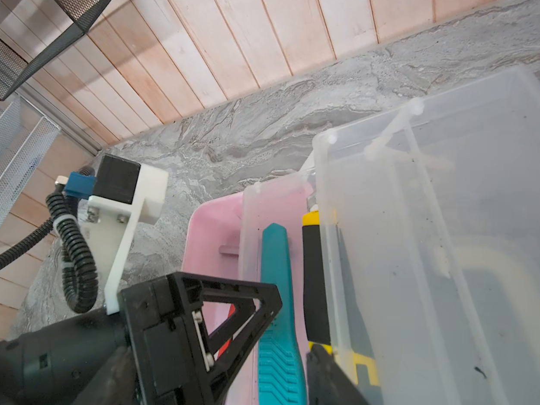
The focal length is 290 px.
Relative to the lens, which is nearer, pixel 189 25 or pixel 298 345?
pixel 298 345

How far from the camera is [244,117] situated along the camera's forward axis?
528mm

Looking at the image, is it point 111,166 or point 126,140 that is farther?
point 126,140

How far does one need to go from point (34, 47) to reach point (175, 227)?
0.524m

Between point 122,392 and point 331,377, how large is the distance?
5.7 cm

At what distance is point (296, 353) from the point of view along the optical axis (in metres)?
0.213

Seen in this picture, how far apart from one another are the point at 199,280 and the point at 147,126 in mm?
677

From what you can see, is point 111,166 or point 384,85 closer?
point 111,166

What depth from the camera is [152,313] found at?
0.437ft

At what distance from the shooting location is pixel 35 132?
586 millimetres

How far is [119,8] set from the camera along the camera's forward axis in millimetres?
484

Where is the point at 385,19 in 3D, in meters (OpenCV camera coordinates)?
(0.166, -0.257, 0.471)

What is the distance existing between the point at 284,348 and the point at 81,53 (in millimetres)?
683

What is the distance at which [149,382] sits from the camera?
0.120 meters

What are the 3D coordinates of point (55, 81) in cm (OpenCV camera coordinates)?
(-53.8, -28.6, 63.5)

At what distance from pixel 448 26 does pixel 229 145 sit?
13.19 inches

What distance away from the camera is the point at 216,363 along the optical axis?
15.1 cm

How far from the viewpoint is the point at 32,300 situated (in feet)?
1.805

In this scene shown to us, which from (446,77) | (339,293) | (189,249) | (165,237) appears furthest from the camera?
(165,237)

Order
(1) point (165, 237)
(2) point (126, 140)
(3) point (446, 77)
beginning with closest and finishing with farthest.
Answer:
1. (3) point (446, 77)
2. (1) point (165, 237)
3. (2) point (126, 140)

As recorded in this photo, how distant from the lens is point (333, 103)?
1.465 ft

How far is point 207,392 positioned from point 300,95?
0.436 metres

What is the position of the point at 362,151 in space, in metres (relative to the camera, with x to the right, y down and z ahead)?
(0.066, -0.036, 0.235)
